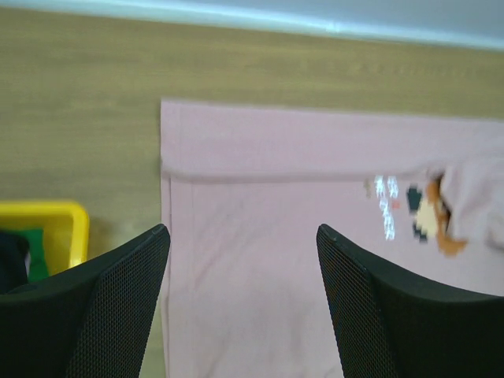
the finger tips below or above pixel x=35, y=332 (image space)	above
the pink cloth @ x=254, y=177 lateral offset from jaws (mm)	right: 7
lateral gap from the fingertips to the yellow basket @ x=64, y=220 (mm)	left: 185
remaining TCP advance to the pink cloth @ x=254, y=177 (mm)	193
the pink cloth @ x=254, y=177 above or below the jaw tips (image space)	above
